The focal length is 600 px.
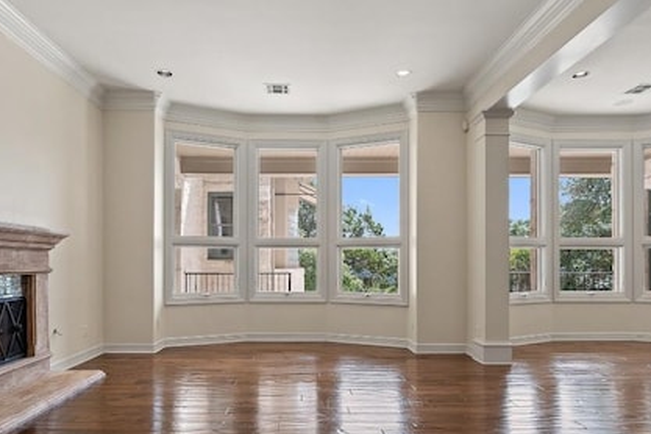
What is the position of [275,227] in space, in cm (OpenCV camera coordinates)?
(-64, 14, 772)

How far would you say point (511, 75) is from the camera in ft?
17.3

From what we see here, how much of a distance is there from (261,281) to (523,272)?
336 centimetres

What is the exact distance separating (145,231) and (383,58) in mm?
3079

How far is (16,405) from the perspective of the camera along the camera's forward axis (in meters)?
3.79

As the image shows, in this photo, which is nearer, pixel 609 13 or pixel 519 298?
pixel 609 13

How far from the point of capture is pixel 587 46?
168 inches

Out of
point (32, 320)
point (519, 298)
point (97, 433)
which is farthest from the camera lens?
point (519, 298)

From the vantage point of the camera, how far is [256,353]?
653 cm

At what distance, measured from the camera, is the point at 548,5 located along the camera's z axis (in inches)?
171

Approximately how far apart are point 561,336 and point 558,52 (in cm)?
465

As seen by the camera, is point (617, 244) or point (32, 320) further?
point (617, 244)

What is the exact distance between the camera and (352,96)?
269 inches

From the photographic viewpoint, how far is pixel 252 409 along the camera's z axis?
13.2ft

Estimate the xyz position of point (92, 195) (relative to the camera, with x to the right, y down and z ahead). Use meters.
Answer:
(-2.42, -0.22, 6.21)

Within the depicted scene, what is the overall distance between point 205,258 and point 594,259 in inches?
199

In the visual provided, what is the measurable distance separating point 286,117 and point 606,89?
367cm

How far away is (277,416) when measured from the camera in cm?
385

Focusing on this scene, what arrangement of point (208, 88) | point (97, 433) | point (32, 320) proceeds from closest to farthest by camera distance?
1. point (97, 433)
2. point (32, 320)
3. point (208, 88)

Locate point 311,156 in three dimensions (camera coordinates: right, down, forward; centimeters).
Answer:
(-19, -77, 788)

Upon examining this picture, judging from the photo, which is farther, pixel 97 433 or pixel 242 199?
pixel 242 199

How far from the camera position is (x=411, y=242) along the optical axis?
701cm

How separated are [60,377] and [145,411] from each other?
4.22ft
